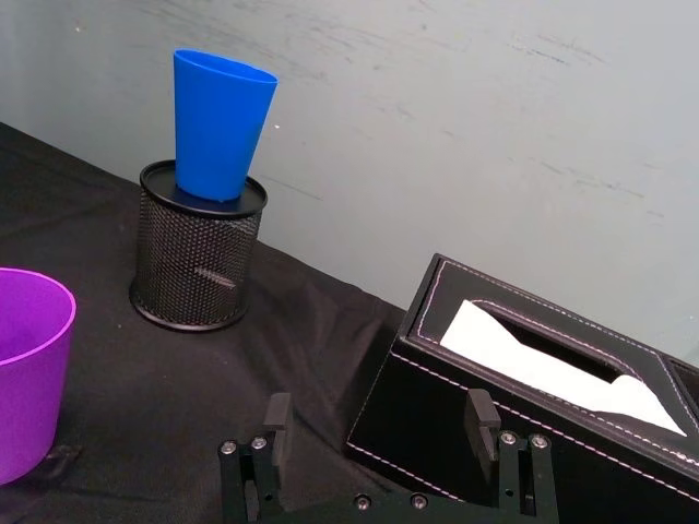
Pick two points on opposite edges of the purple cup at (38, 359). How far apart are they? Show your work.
True size ≈ 8.9 cm
Endpoints: (38, 273), (38, 463)
Apparent size = 463 - 273 = 190 px
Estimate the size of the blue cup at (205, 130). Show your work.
True size ≈ 9.2 cm
Endpoints: (186, 191), (228, 59)
Apparent size = √((228 - 186)² + (191 - 59)²) = 139 px
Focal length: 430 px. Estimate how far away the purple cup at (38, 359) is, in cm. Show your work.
Distance = focal length × true size / apparent size = 430 × 8.9 / 190 = 20.1 cm
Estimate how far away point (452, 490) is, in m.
0.248
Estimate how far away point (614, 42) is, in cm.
51.1
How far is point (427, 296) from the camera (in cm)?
27.2
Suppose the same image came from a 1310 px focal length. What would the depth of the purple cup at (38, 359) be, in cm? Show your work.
Distance = focal length × true size / apparent size = 1310 × 8.9 / 190 = 61.4 cm
